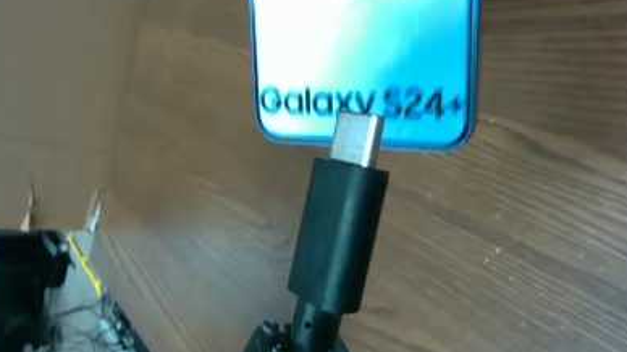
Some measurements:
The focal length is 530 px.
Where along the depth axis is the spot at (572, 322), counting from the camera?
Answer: 31.2 cm
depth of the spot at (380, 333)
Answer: 42.0 cm
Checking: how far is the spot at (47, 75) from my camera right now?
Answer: 80.6 cm
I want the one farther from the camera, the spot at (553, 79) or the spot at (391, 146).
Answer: the spot at (553, 79)
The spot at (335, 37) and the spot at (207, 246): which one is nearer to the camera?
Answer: the spot at (335, 37)
